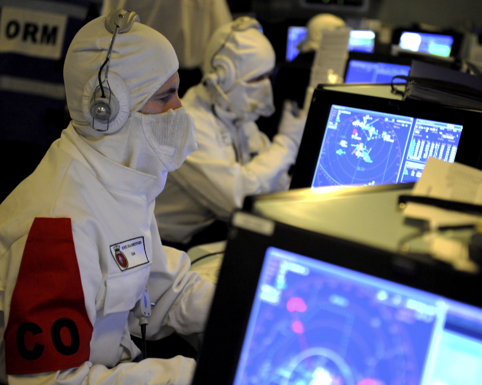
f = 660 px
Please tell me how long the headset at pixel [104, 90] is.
19.5 cm end to end.
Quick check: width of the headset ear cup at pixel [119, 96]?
About 7.7 cm, judging by the image.
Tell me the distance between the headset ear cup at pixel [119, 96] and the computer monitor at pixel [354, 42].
Somewhere around 211.4 cm.
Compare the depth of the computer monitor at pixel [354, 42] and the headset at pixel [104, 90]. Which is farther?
the computer monitor
